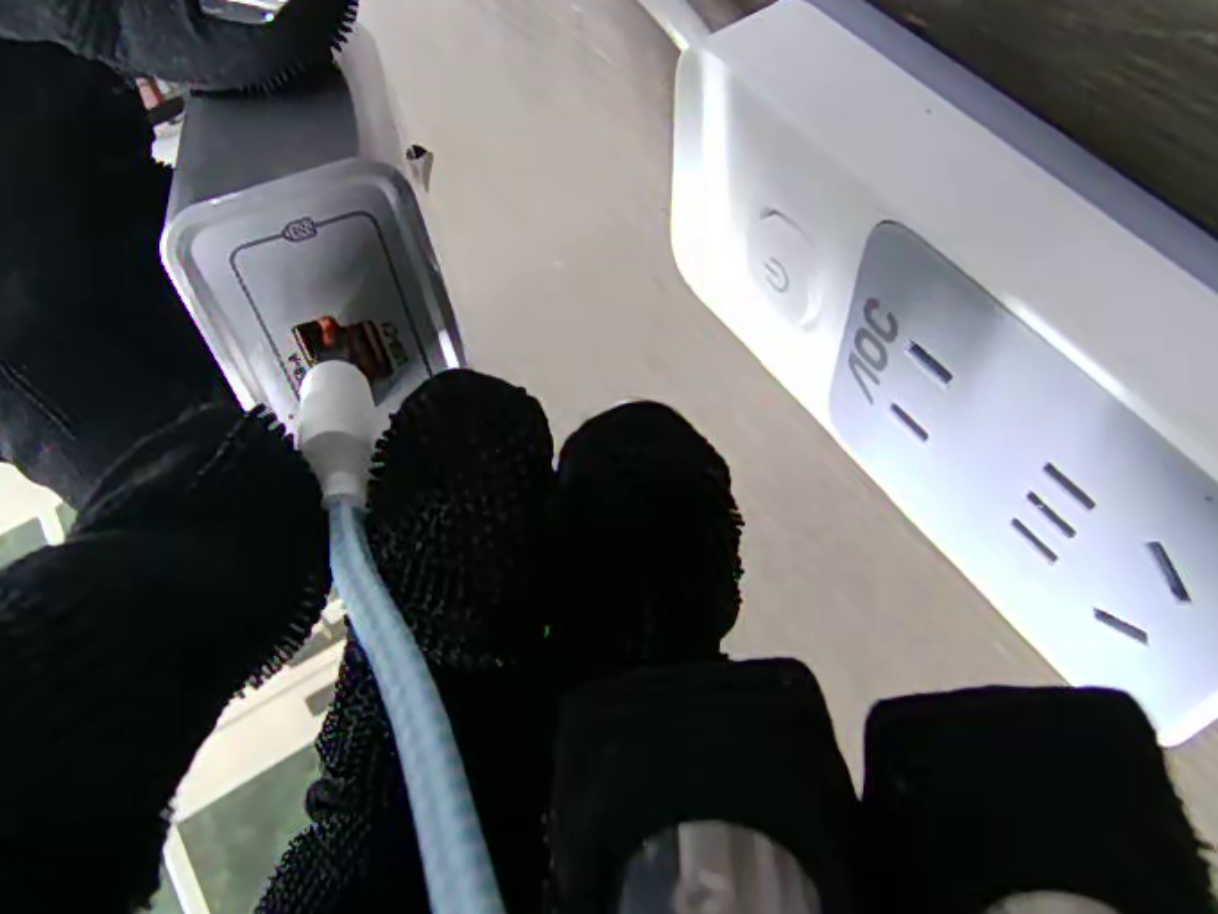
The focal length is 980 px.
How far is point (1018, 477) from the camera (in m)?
0.119
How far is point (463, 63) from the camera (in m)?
0.316
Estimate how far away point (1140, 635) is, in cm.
11.3
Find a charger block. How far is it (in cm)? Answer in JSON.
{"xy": [1199, 488], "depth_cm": 9.8}
